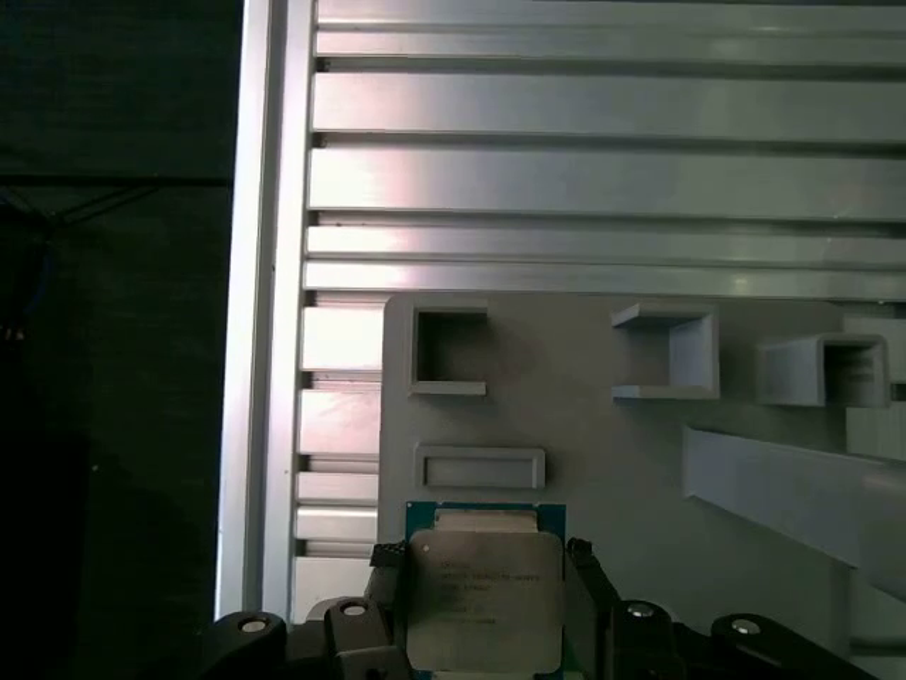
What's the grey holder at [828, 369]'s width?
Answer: roughly 1.1in
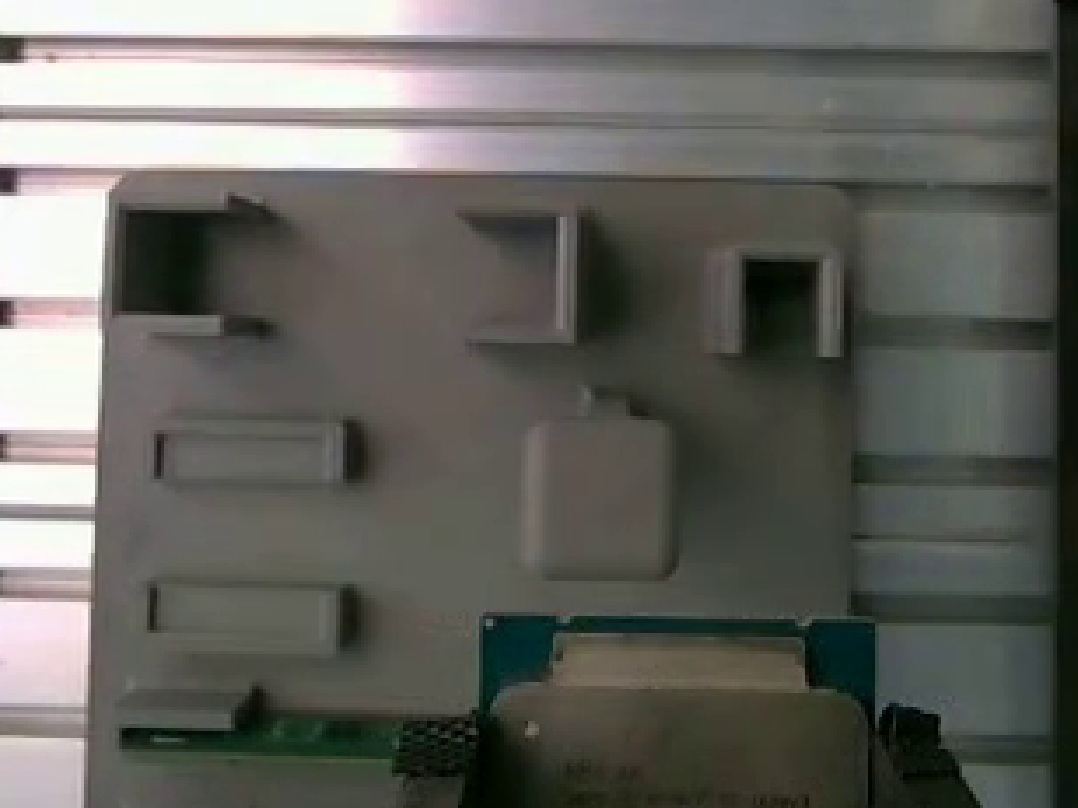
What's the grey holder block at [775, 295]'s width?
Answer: roughly 1.4in
